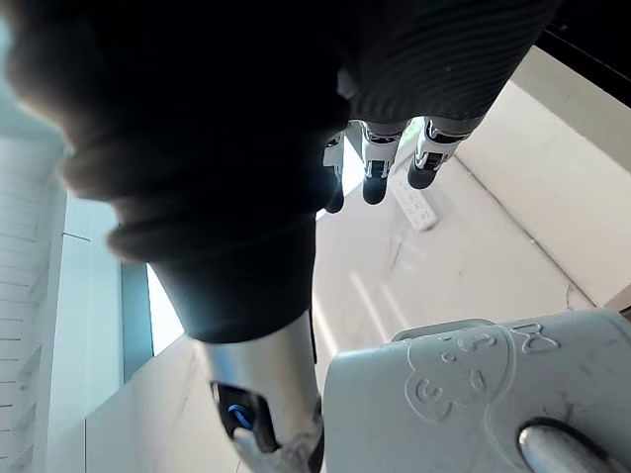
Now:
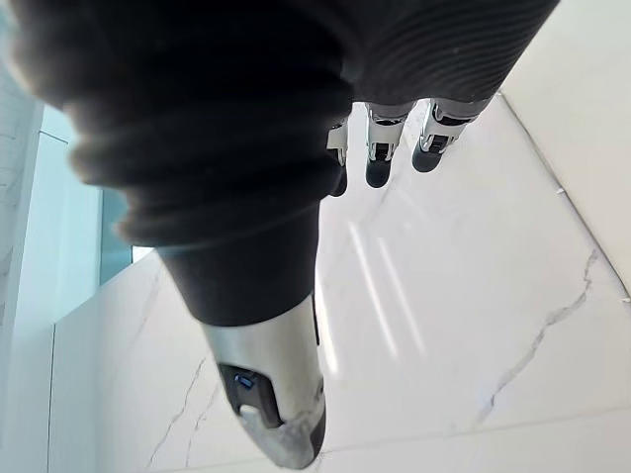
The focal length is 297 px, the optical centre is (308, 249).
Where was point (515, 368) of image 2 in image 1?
hidden
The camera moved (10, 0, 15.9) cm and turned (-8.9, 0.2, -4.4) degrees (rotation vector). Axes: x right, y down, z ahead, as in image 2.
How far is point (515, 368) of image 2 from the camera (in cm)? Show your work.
In image 1: hidden, so can't triangulate
Depth by eye ≈ 38.7 cm
